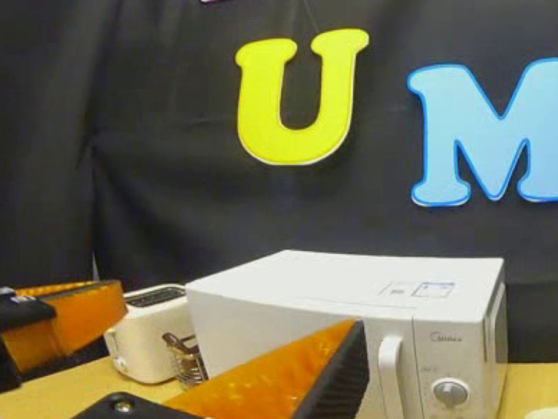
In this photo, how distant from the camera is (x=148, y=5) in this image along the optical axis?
1205 mm

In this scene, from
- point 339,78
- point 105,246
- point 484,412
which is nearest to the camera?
point 484,412

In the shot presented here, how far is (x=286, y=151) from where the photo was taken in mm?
963

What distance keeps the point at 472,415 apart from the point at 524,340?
0.348 metres

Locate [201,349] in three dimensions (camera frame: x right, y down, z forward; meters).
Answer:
(-0.131, 0.230, 0.657)

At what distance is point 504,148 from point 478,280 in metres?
0.321

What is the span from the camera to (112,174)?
1205 mm

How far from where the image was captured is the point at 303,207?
0.949 meters

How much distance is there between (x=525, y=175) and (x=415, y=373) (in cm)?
47.2

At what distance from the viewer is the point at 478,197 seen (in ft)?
2.522

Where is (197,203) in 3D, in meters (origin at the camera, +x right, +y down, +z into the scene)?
(-0.194, -0.011, 1.075)

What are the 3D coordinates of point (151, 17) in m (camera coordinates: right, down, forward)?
(-0.413, -0.567, 1.193)

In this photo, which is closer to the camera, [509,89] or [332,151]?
[509,89]

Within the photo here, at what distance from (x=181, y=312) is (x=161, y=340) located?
0.072 meters

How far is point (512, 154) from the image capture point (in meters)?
0.733

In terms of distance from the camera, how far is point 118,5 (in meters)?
1.265

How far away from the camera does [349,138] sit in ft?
2.943

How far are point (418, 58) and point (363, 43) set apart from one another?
0.127 metres

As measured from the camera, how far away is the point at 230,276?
71.8 cm

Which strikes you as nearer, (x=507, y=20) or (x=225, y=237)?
(x=507, y=20)

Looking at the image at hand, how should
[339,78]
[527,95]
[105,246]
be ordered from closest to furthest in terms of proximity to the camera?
[527,95]
[339,78]
[105,246]

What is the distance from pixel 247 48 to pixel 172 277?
0.634 m

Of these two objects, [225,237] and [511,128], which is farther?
[225,237]
